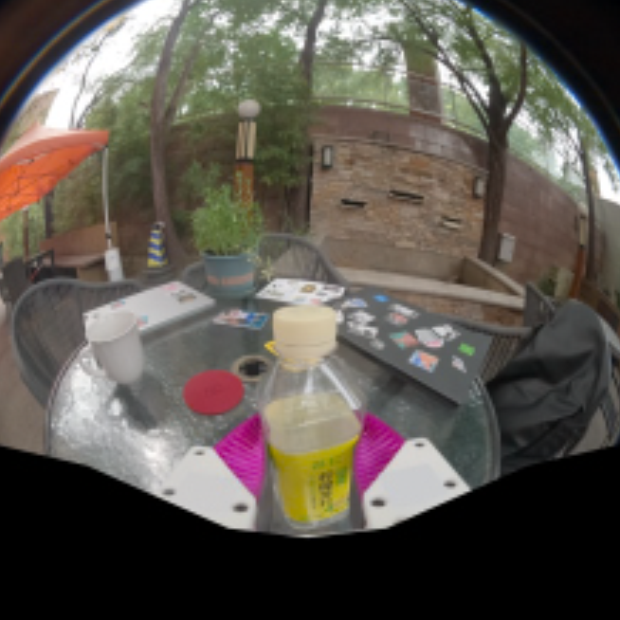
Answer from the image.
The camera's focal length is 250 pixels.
### Work out how far point 362,268 is from the camera's viewpoint.
I'd estimate 3.42 metres.

### the depth at point 422,194?
Close to 2.89 metres.

### How far is point 402,197 located from point 234,382?
Estimated: 3.36 metres.

